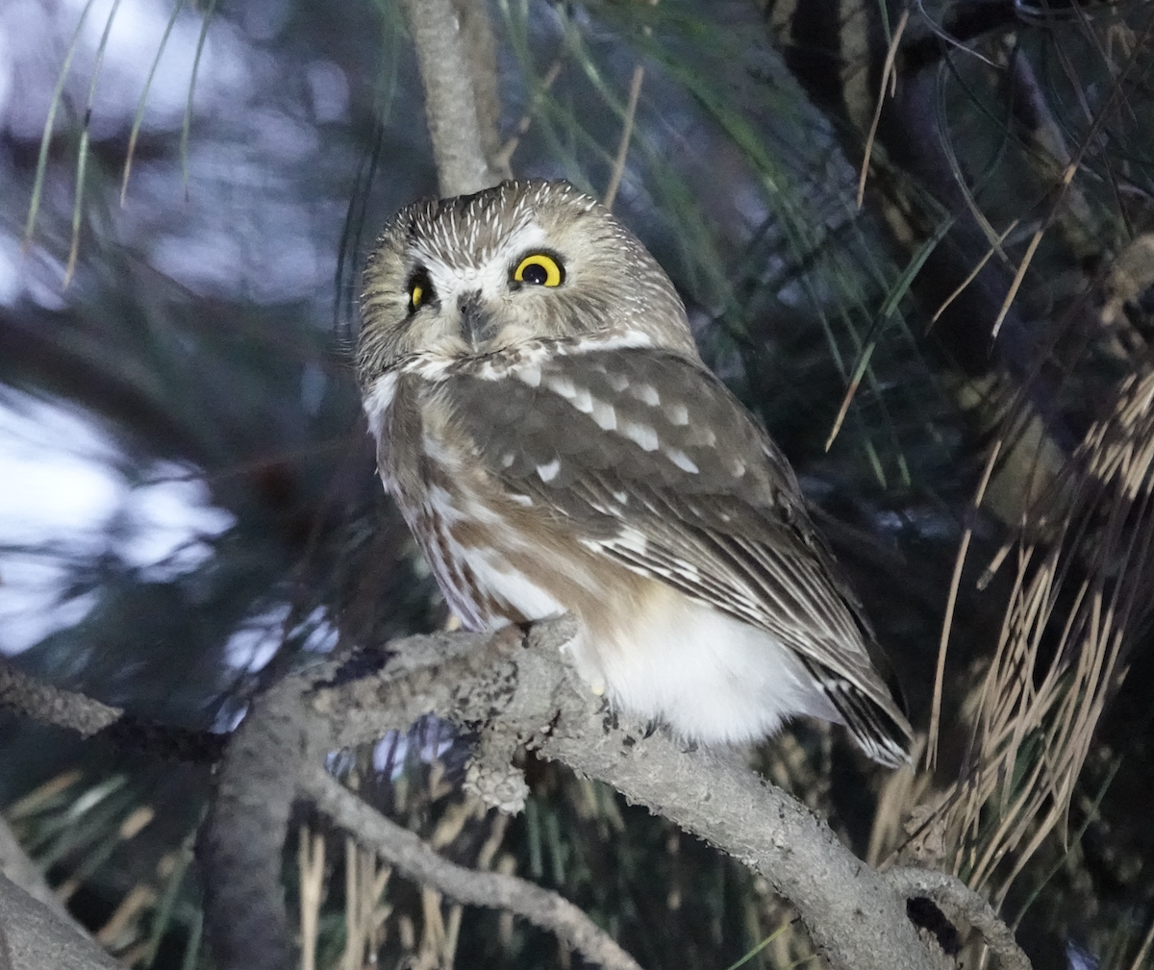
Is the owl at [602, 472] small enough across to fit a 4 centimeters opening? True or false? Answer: False
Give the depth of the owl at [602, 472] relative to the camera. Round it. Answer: 41 centimeters.
